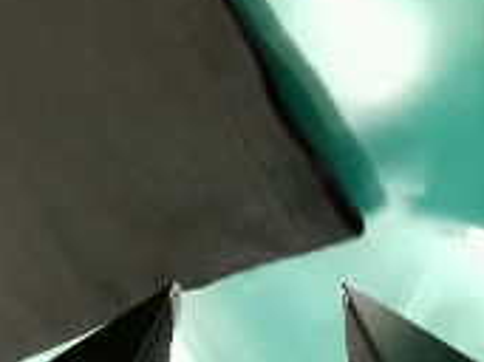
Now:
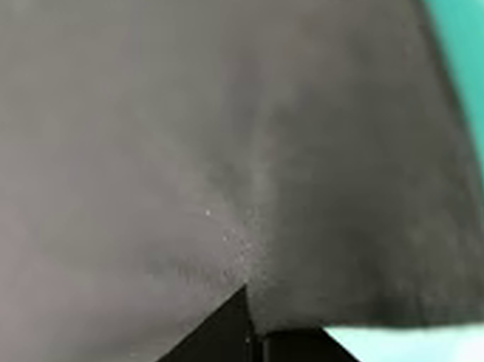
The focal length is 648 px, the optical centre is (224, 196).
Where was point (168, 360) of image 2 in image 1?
on the gripper
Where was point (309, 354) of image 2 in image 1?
on the gripper
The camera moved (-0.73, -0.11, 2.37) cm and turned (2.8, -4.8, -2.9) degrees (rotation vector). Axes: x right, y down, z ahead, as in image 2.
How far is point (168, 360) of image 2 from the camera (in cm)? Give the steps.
In image 1: it moves with the camera, so can't triangulate
Depth ≈ 12.1 cm
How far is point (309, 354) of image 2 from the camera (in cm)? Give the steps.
In image 1: it moves with the camera, so can't triangulate
Depth ≈ 12.0 cm
